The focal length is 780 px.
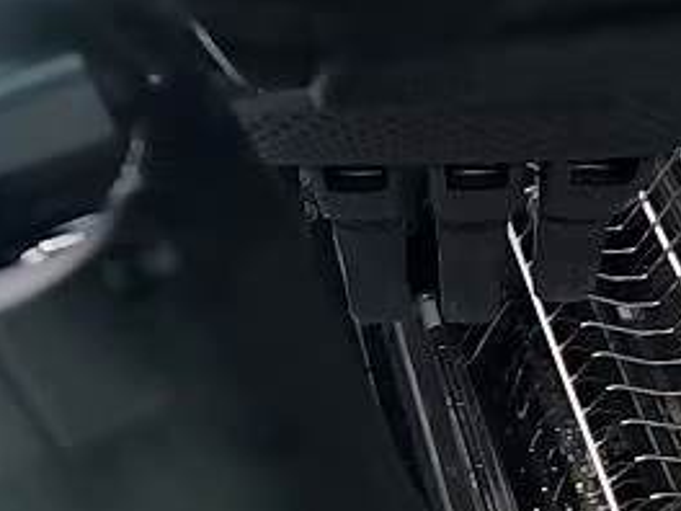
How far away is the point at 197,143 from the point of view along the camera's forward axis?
0.152 ft

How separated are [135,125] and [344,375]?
0.063 feet

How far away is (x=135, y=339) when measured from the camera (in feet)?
0.131

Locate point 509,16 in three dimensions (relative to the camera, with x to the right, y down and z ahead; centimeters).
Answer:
(1.1, -1.5, 5.1)

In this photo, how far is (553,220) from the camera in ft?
0.475

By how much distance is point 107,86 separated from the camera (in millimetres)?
48

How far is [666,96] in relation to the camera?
0.062m

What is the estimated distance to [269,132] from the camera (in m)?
0.088

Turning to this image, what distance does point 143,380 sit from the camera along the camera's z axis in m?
0.041

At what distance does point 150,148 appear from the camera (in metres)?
0.045

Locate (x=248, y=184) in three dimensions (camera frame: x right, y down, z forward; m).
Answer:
(-0.005, -0.004, 0.046)

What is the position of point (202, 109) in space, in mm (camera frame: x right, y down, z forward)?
(-8, -8, 49)

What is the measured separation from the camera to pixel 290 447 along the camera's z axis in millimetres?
44
